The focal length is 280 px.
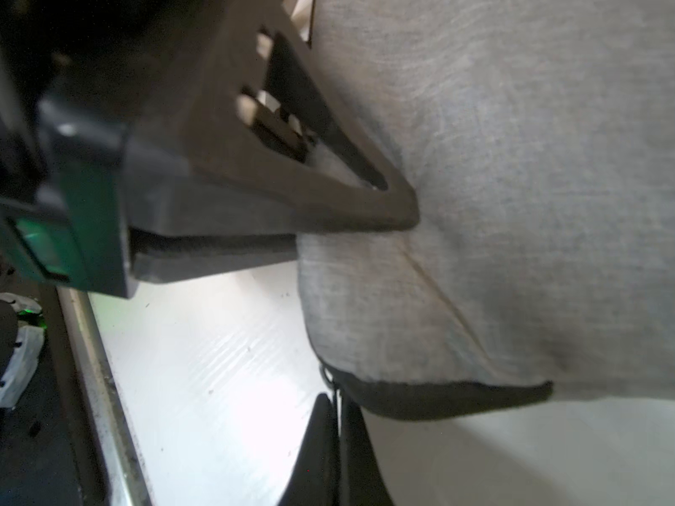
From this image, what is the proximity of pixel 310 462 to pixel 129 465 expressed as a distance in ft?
0.38

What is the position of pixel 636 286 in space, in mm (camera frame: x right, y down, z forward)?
(79, 8, 80)

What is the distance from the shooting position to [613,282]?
8.1cm

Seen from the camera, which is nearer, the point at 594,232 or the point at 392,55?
the point at 594,232

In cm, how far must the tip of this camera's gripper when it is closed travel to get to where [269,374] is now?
4.7

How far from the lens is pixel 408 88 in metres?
0.11

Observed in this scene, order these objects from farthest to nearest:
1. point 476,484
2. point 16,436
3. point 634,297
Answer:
point 16,436
point 476,484
point 634,297

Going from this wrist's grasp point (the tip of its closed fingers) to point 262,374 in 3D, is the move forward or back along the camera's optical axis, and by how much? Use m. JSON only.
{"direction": "forward", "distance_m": 0.038}

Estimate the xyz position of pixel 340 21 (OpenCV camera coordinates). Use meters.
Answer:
(0.001, -0.092, 0.120)

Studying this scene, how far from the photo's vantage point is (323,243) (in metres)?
0.08

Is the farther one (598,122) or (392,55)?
(392,55)

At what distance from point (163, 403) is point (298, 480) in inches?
4.24

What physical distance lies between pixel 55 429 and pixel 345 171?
17.4cm

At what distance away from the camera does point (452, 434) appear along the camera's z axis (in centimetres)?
11.2

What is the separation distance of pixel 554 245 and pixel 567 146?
0.094 ft

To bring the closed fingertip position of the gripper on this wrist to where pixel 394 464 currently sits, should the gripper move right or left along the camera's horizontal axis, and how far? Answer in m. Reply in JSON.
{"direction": "right", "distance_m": 0.026}

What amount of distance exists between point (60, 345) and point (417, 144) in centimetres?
20.6

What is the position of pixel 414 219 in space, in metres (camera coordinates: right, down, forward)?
(0.024, -0.010, 0.091)

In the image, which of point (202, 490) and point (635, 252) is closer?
point (635, 252)

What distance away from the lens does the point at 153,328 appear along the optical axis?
0.15 m

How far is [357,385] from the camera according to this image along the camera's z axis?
7.6 cm

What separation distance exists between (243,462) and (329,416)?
0.216ft

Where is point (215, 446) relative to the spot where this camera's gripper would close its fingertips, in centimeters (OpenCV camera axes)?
(-5.0, 3.0, 2.9)

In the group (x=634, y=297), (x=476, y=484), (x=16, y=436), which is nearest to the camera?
(x=634, y=297)

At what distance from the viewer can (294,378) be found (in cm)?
13.0

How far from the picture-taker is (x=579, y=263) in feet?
0.27

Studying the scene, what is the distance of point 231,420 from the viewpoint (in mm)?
127
